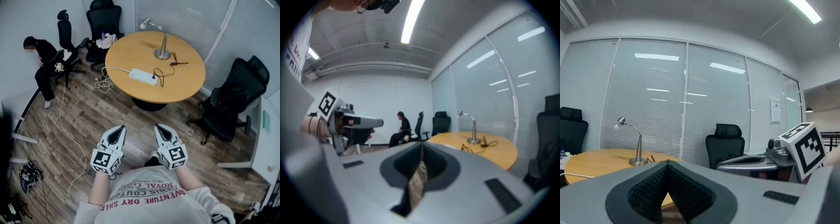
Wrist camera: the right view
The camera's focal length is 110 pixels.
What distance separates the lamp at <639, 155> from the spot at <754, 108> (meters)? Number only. 1.775
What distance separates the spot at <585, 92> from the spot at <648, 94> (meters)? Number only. 0.969
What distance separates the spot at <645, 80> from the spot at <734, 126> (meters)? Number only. 1.296
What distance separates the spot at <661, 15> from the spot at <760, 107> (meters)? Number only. 2.346
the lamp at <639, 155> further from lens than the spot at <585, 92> Nope
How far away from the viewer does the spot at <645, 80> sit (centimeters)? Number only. 127.1
